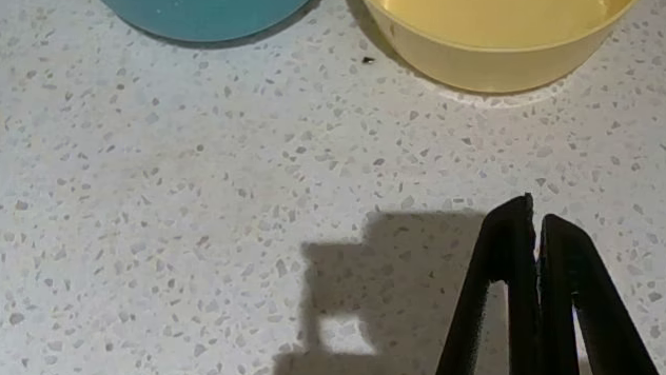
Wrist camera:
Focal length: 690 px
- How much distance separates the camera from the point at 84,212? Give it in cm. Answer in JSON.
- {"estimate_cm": 28.9}
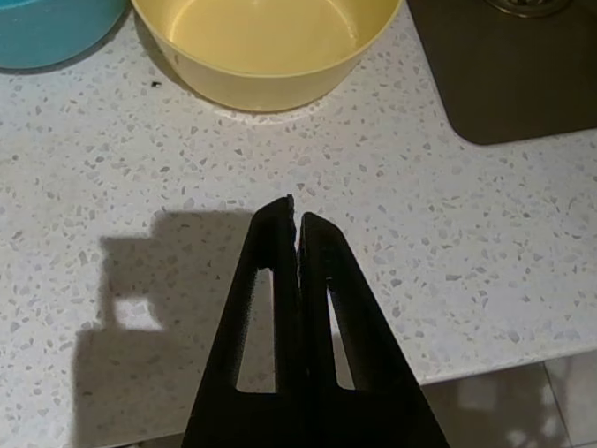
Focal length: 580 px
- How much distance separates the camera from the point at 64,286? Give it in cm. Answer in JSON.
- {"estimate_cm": 24.7}
